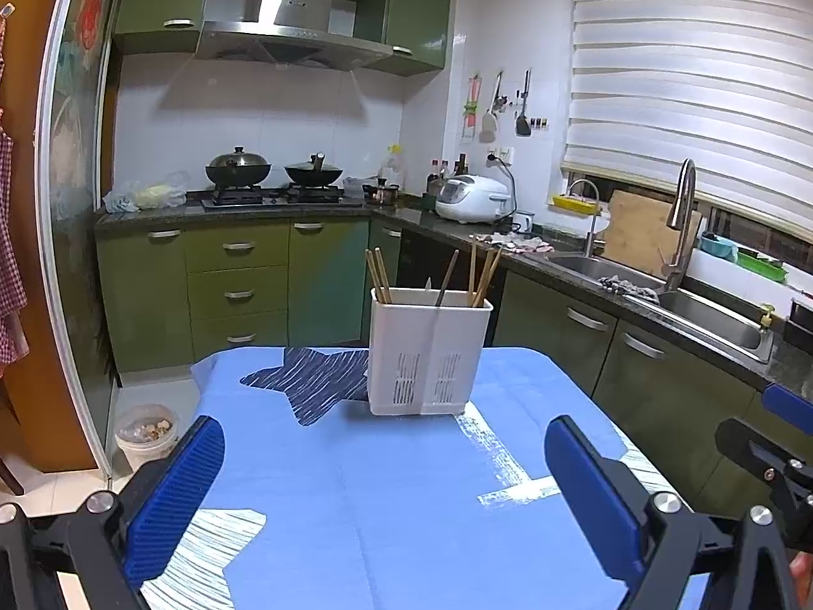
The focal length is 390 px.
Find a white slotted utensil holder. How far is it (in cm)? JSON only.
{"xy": [427, 354], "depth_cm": 47.3}
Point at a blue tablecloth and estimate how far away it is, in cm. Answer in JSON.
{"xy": [387, 531], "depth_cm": 33.1}
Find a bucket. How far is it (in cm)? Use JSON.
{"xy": [146, 435], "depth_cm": 112.4}
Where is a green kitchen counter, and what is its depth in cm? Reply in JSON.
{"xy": [668, 368], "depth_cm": 72.2}
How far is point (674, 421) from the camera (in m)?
0.706
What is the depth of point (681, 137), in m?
1.042
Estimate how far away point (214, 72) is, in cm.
166.5
